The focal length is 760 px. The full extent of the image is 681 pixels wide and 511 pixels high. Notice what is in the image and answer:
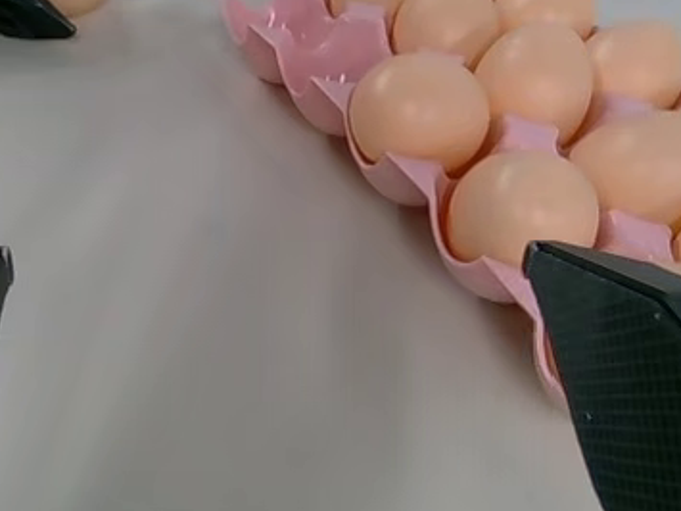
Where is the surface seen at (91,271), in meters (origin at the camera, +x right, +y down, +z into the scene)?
(-0.080, 0.005, 0.235)

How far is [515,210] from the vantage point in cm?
22.1

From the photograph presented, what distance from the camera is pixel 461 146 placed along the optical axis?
0.815 feet

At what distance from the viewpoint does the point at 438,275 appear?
0.262 m

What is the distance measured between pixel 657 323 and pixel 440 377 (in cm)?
15.3

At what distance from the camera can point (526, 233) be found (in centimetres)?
22.0

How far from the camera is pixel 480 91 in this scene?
25.6cm

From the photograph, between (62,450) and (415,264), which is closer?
(62,450)

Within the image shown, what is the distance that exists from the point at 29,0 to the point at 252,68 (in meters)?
0.101

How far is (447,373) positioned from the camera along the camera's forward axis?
23.1 cm

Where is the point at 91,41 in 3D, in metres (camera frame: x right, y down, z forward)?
(-0.115, -0.099, 0.332)

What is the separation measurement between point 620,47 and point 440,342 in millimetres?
137

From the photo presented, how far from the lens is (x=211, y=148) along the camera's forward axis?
293 millimetres

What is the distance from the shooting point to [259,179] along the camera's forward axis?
11.16 inches

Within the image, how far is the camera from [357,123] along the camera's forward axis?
0.830 feet

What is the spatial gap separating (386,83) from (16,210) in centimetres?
13.2

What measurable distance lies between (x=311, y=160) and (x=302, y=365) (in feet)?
0.331

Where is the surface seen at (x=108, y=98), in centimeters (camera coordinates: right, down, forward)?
(-9.7, -6.6, 30.5)

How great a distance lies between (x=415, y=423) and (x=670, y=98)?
0.160 meters

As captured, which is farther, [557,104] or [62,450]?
[557,104]
